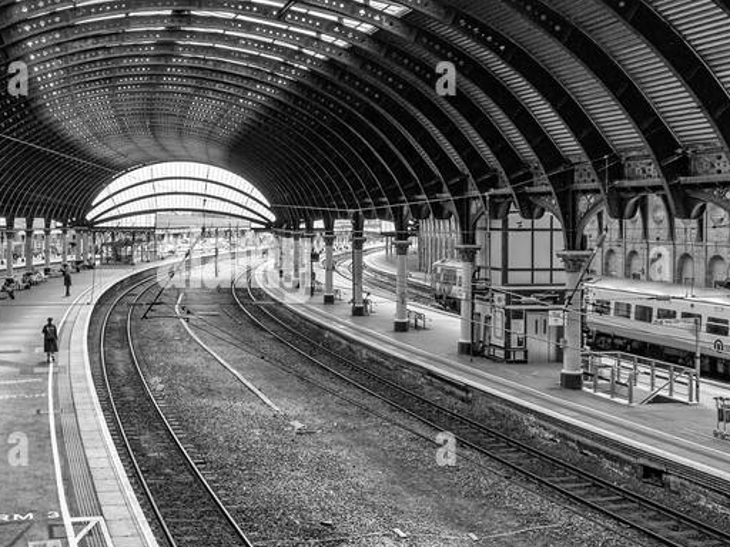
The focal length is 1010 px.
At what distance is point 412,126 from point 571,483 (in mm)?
22660

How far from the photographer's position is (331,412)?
96.3 ft

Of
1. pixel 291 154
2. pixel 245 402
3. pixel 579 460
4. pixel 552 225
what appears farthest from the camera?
pixel 291 154

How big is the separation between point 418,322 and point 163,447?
2723 centimetres

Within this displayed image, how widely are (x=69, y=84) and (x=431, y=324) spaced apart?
2158 cm

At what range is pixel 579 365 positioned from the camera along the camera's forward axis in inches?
1266

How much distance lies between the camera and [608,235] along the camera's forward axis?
171ft

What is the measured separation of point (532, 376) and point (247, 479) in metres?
15.5

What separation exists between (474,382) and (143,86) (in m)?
29.3

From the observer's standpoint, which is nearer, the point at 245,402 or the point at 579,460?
the point at 579,460

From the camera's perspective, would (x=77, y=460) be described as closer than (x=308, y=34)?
Yes

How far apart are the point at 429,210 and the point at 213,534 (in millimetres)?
29424

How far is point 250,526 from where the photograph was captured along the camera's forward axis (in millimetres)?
17847

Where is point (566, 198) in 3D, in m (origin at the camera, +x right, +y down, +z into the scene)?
(6.38, -2.36, 33.96)

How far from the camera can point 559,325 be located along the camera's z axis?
3814 centimetres

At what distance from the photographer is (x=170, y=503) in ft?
62.9

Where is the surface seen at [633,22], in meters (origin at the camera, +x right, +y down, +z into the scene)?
(5.93, -5.62, 24.08)

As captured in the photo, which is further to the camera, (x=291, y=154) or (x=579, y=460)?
(x=291, y=154)

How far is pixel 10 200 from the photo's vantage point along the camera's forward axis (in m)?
76.7

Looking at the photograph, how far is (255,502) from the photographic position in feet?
64.0

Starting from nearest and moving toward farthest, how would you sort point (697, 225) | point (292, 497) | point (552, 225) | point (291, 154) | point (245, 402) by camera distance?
point (292, 497) → point (245, 402) → point (552, 225) → point (697, 225) → point (291, 154)

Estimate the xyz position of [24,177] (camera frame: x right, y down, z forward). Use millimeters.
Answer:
(-26742, -7572, 76915)

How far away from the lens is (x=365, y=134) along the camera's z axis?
155 feet
